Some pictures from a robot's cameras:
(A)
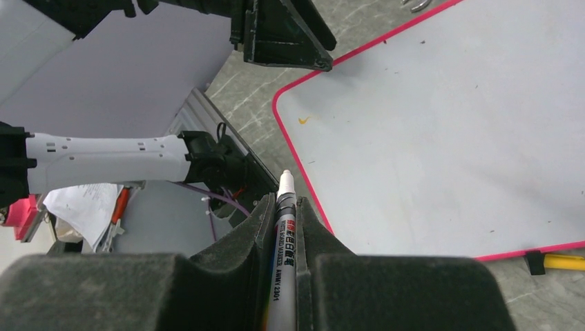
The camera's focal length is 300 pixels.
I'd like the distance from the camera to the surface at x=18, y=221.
about 113.6 centimeters
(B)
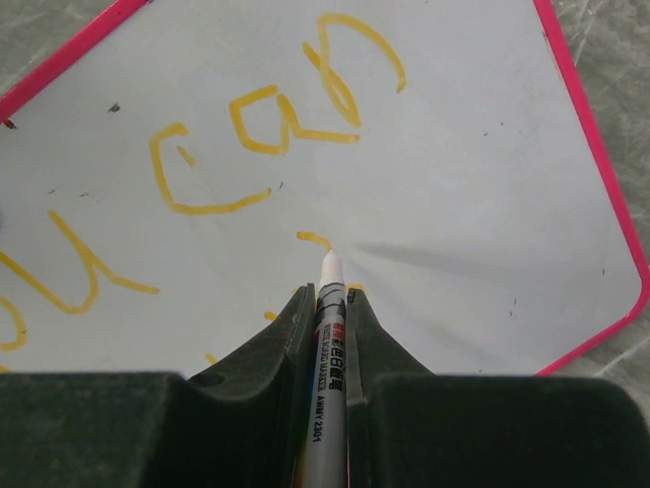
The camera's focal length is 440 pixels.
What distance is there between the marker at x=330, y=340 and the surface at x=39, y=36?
about 49.6 centimeters
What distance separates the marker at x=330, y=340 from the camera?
about 11.4 centimeters
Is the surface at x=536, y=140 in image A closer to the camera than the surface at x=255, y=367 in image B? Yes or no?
no
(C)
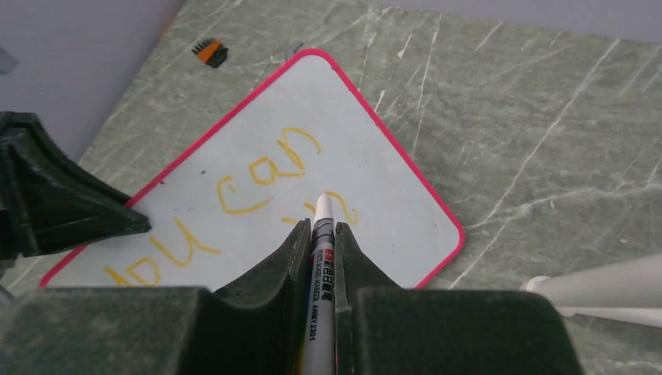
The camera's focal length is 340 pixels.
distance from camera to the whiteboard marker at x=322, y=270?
about 11.0 centimeters
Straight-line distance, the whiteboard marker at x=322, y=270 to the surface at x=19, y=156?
about 25.5 centimeters
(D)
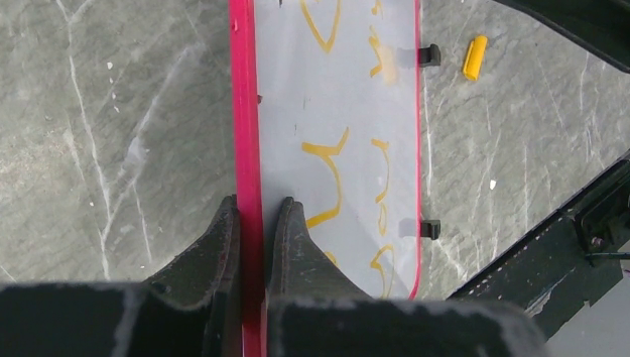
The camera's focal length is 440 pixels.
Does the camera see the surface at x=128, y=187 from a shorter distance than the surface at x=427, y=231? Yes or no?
yes
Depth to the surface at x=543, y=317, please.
about 49.6 centimeters
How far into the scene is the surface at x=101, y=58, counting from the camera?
about 27.9 centimeters
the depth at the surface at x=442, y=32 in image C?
about 52.6 centimeters
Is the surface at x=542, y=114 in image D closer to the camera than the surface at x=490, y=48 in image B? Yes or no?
no
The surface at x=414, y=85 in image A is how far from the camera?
about 31.1 centimeters
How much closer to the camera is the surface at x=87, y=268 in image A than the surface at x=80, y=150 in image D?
24.6 centimeters
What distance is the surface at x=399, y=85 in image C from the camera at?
about 51.3 centimeters
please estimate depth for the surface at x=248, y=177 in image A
about 59.2 centimeters
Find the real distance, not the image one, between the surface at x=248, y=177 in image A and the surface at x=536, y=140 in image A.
about 44.9 centimeters
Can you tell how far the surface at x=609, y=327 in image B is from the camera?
about 24.8 centimeters
